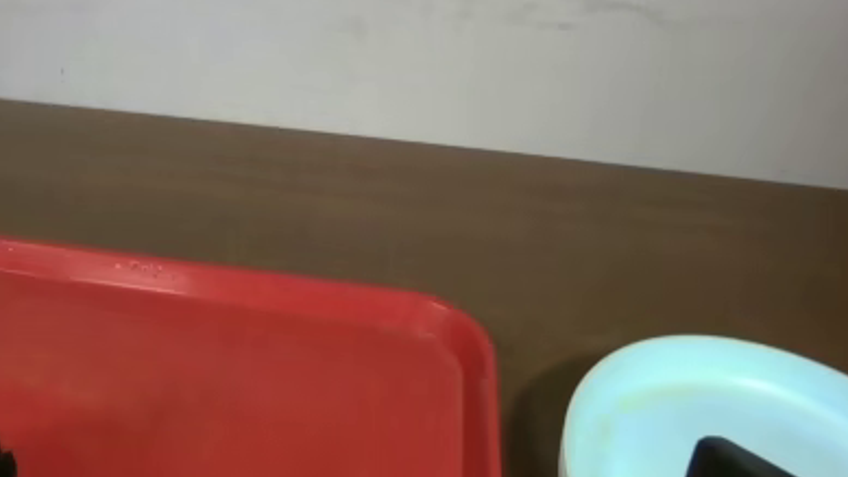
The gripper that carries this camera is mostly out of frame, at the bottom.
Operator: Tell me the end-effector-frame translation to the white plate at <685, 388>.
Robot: Move 16.1 centimetres to the right, 14.4 centimetres down and 19.8 centimetres forward.
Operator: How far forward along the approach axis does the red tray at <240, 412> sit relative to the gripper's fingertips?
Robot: Approx. 19.0 centimetres.
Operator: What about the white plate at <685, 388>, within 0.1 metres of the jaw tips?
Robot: no
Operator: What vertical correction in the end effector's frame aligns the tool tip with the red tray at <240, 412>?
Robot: The TCP, moving up or down in the gripper's own frame to center on the red tray at <240, 412>, needs to go 15.2 centimetres down.
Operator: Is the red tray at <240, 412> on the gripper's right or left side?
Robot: Easy: left.
